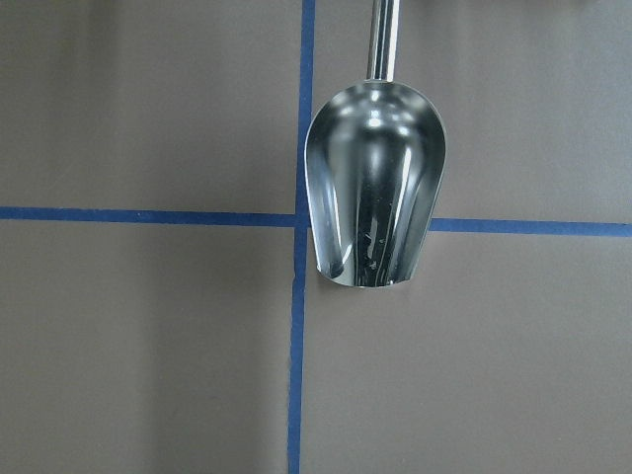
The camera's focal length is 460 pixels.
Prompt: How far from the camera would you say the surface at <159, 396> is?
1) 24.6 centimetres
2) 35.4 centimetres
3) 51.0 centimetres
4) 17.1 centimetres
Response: 2)

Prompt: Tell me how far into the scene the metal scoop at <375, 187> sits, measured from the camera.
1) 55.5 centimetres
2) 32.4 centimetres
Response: 2)

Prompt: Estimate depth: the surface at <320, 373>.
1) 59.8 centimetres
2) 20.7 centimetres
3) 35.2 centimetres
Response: 3)

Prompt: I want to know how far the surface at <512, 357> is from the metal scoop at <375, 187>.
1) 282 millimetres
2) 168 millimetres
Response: 2)

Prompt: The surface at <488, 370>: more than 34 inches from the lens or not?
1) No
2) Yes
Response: 1)

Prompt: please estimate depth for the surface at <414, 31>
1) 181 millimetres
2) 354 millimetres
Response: 2)

